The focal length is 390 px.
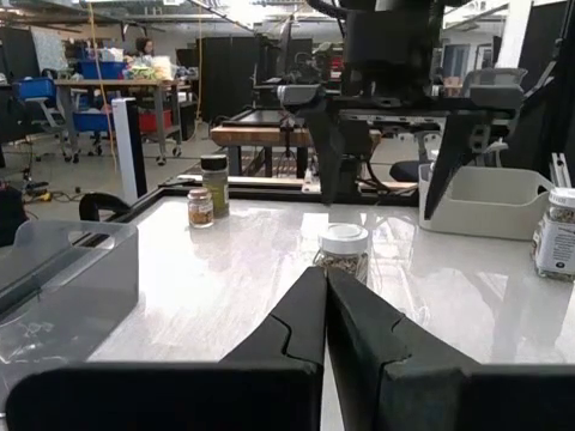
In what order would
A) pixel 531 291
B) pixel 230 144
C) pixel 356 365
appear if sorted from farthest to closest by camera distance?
1. pixel 230 144
2. pixel 531 291
3. pixel 356 365

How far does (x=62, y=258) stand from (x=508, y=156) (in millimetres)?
765

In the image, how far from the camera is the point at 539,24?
2.79 metres

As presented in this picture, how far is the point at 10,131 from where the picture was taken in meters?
3.83

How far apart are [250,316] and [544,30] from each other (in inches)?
130.42

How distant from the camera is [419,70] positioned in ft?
0.88

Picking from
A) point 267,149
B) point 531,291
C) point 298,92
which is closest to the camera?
point 298,92

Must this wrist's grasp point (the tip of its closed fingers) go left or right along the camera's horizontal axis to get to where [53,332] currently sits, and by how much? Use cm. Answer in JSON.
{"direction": "left", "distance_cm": 19.1}

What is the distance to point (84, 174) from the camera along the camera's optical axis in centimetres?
392.1

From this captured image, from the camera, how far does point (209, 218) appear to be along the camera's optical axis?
0.64 meters

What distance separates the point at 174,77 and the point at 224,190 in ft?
12.47

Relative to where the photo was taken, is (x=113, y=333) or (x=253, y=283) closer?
(x=113, y=333)

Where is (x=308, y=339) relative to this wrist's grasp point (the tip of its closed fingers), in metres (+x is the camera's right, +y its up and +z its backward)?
(-0.008, -0.001, 0.045)

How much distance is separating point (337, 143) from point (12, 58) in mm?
4668

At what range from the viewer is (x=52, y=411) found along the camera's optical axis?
1.35 inches

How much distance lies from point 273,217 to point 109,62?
3.77 meters

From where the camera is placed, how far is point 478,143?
0.28m

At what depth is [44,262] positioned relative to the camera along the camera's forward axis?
1.445ft

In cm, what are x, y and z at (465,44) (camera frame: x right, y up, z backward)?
(167.3, 160.5, -361.8)

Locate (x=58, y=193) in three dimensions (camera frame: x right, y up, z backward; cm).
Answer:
(-200.4, 19.3, -339.6)

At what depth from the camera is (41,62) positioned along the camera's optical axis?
3929mm

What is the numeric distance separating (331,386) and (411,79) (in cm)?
24.4

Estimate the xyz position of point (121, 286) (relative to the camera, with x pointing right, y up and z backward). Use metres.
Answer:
(-0.165, -0.071, -0.386)

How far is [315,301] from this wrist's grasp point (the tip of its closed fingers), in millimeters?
29

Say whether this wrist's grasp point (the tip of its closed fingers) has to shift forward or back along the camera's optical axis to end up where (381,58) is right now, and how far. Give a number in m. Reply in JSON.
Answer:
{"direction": "forward", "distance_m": 0.143}

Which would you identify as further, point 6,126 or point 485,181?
point 6,126

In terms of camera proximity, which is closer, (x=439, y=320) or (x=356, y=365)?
(x=356, y=365)
